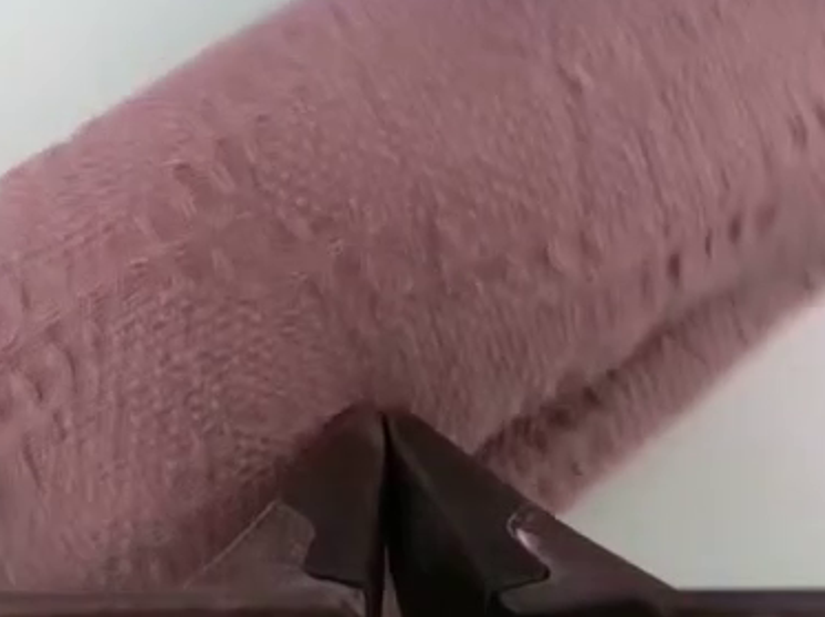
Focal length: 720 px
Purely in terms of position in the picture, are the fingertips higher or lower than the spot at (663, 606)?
Higher.
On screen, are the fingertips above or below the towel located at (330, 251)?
Below.
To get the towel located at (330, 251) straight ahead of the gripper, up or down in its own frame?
Up.
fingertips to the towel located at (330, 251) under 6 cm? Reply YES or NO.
YES.
